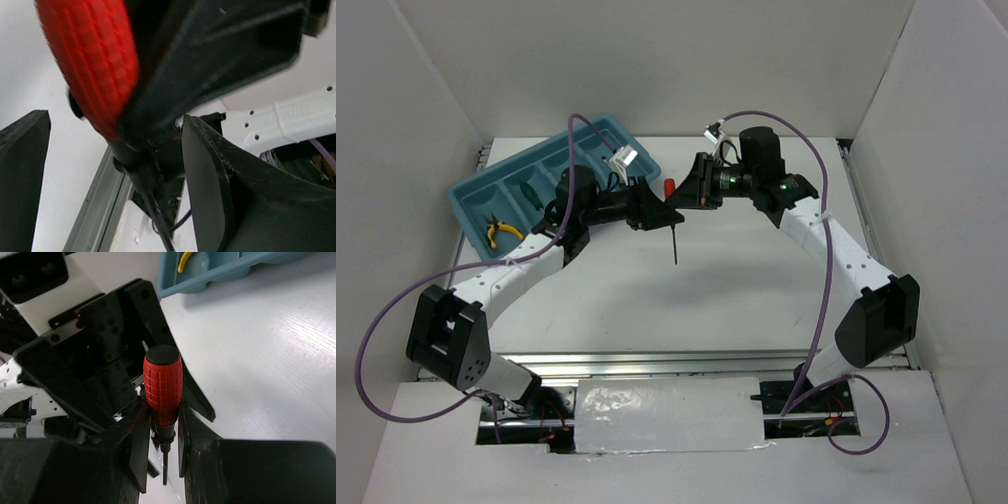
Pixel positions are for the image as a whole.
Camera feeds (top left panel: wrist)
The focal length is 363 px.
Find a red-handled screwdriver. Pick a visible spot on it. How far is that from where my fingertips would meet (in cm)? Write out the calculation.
Where the fingertips would meet: at (112, 122), depth ≈ 14.9 cm
Red-handled screwdriver: at (87, 42), depth ≈ 9.1 cm
Ahead = object depth - fingertip depth = 9.1 - 14.9 = -5.8 cm
Right of the fingertips ≈ -0.4 cm
Down from the fingertips ≈ -2.7 cm
Total distance = √(ahead² + right² + down²) = √((-5.8)² + (-0.4)² + (-2.7)²) = 6.4 cm
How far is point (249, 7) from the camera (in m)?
0.127
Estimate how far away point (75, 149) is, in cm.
49.3
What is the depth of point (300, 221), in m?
0.046
